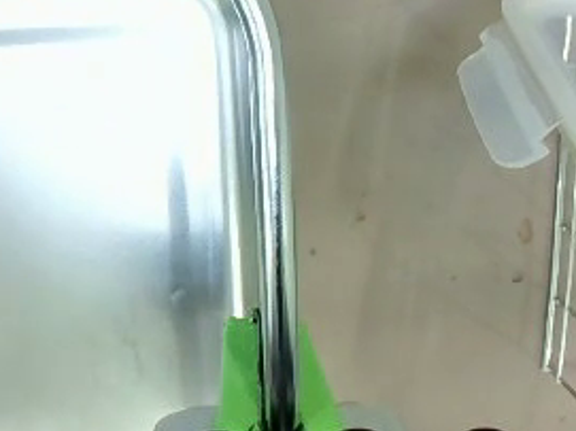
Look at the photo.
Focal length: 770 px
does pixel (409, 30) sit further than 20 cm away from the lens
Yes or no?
yes
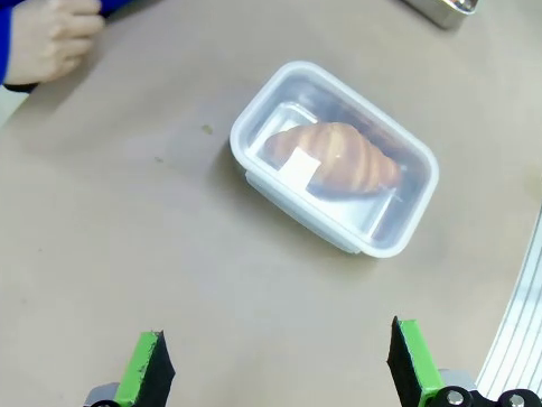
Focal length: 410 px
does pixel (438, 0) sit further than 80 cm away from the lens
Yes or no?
no
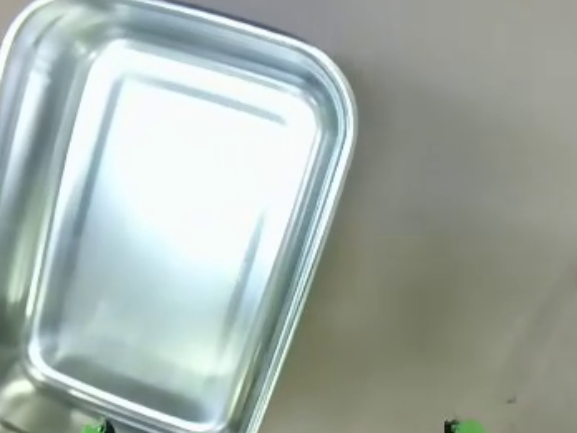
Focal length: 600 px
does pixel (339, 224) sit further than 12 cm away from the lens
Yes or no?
yes
